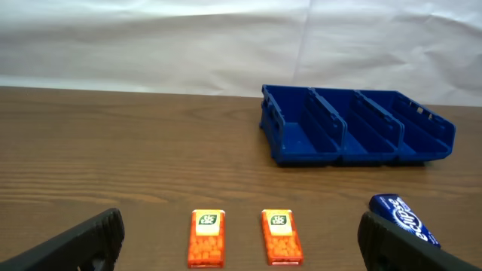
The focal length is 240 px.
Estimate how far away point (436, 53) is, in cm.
60.1
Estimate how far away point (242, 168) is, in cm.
38.6
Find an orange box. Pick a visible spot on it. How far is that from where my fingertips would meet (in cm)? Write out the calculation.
Where the fingertips would meet: pixel (236, 226), depth ≈ 9.6 cm
Orange box: pixel (206, 240), depth ≈ 26.0 cm
Ahead = object depth - fingertip depth = 26.0 - 9.6 = 16.4 cm
Right of the fingertips ≈ -3.1 cm
Down from the fingertips ≈ 7.6 cm
Distance = sqrt(ahead^2 + right^2 + down^2) = sqrt(16.4^2 + (-3.1)^2 + 7.6^2) = 18.3 cm
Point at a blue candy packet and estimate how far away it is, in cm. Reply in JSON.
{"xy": [387, 204], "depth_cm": 31.2}
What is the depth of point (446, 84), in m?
0.657
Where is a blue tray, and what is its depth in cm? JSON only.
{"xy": [327, 125], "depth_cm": 40.7}
